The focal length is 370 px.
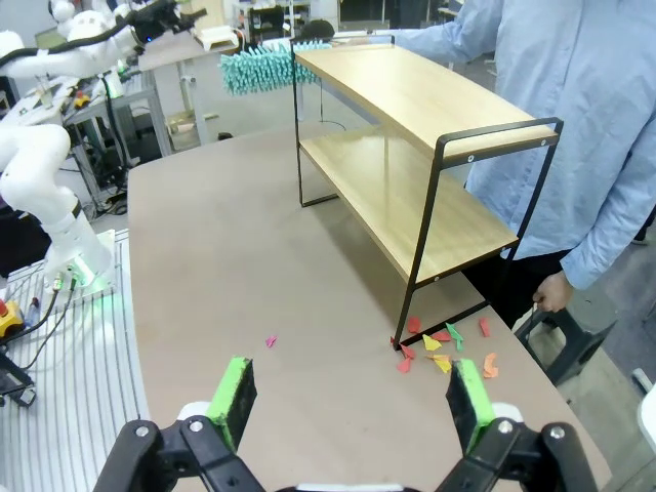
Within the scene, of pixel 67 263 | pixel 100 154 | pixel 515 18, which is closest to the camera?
pixel 515 18

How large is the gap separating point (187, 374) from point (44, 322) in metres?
0.483

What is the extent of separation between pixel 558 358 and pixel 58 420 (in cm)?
146.1

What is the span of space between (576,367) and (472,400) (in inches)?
53.39

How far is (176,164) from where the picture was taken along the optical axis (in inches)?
41.65

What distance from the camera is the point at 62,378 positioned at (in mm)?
652

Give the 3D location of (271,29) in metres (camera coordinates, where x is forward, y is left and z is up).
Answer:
(3.366, 0.505, 2.366)

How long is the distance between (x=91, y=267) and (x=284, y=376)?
584mm

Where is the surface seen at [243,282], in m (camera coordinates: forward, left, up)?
(0.691, 0.143, -0.047)

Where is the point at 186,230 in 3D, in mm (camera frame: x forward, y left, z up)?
(823, 308, 63)

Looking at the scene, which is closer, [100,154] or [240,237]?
[240,237]

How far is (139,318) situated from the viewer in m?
0.660

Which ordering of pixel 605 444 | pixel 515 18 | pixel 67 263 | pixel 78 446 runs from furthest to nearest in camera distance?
pixel 605 444, pixel 67 263, pixel 78 446, pixel 515 18

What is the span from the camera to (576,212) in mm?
503

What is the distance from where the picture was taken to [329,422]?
47.9 centimetres

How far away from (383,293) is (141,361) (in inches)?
17.27

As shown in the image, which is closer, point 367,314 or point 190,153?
point 367,314

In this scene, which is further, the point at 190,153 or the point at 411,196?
the point at 190,153

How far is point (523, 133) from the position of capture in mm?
349

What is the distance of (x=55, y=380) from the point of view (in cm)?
64.7

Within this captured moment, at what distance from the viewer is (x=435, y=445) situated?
429mm

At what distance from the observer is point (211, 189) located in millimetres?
930

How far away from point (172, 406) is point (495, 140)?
56.1cm
